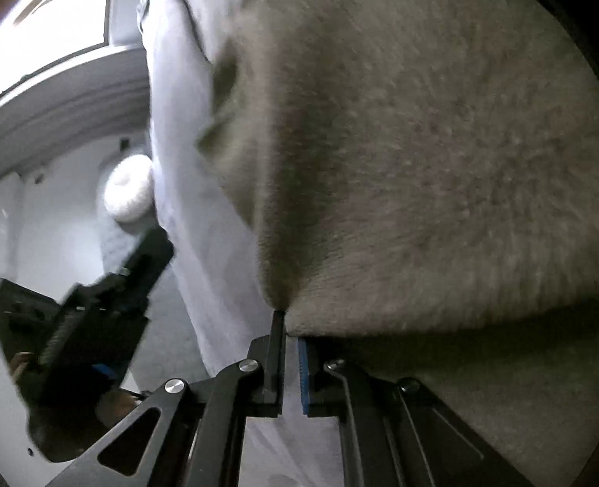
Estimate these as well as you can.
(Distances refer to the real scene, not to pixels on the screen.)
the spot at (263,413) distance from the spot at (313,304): 4.8 centimetres.
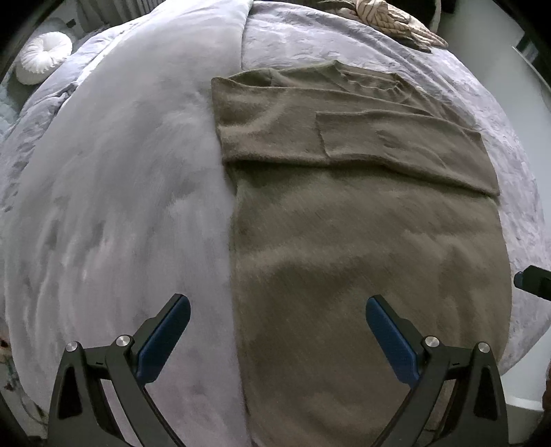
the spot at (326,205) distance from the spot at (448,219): 15.2 centimetres.
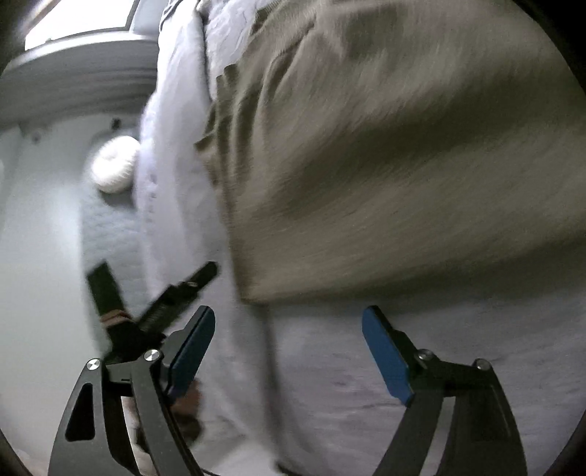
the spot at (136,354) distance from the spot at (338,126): 24.8 centimetres.
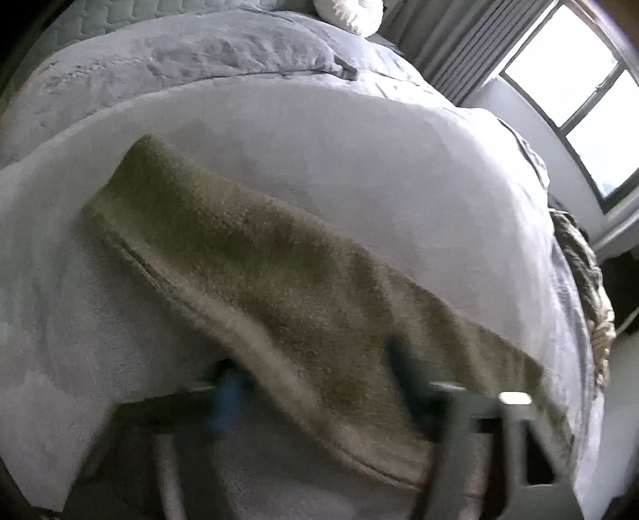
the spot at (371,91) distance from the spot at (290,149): 56.1 centimetres.
